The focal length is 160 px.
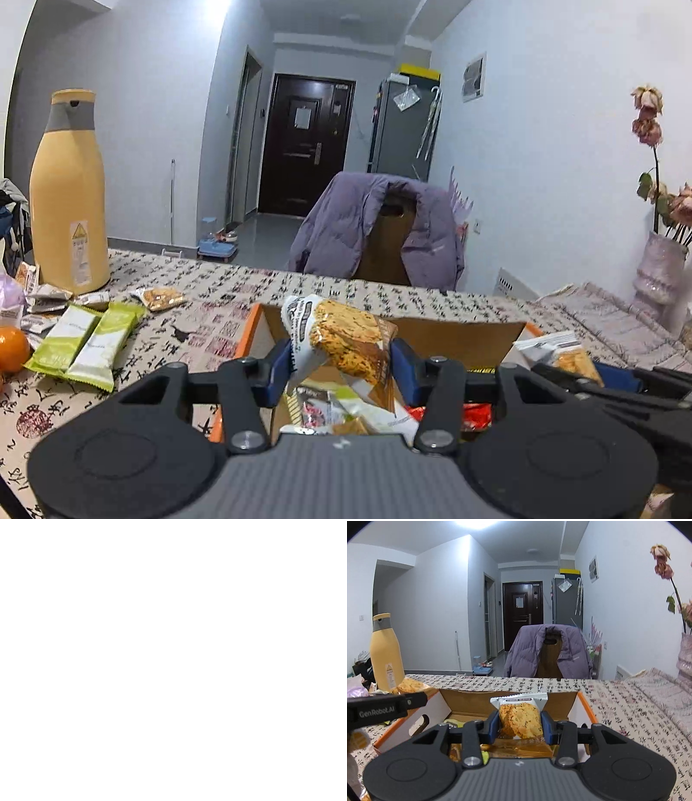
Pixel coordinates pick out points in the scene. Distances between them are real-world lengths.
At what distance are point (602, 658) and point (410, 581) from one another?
12.505ft

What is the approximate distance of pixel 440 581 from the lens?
7.533ft

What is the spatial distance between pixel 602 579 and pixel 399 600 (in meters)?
3.812

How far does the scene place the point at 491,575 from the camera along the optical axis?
3.433m

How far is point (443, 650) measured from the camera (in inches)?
108.31

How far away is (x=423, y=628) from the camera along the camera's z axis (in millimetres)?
2641

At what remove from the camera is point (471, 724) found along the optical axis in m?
0.091

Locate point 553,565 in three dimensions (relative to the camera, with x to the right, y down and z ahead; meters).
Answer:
(0.926, -3.091, 3.607)

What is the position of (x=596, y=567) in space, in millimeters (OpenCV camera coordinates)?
(998, -1423, 1566)

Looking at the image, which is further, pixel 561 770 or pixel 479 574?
pixel 479 574

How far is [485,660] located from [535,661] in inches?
99.82

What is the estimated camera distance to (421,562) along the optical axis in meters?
2.171

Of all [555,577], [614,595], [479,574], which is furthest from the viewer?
[479,574]

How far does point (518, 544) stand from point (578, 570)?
1.454m

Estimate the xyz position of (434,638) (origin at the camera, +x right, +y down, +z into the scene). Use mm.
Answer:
(-1626, -731, 2687)

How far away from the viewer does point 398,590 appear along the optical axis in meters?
2.404

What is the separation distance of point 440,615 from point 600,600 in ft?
8.620

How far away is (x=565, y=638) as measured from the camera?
1.011 metres

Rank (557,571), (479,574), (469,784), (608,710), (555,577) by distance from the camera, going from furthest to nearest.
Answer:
(557,571) > (479,574) > (555,577) > (608,710) > (469,784)

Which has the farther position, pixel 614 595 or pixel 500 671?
pixel 500 671

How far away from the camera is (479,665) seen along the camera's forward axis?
2.980 meters

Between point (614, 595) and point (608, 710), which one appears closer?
point (608, 710)

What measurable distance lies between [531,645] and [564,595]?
6.850 ft
